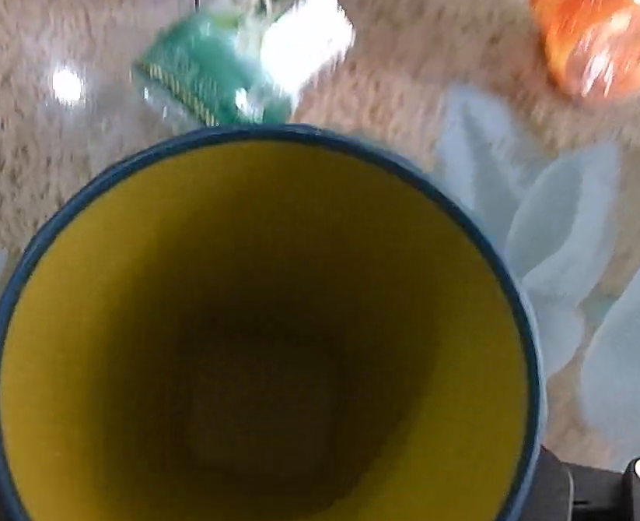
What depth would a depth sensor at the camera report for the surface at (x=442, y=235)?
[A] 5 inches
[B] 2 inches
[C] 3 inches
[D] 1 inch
C
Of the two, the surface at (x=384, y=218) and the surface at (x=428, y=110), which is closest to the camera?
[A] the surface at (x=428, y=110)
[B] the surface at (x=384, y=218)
B
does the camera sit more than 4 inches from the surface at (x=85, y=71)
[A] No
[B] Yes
B
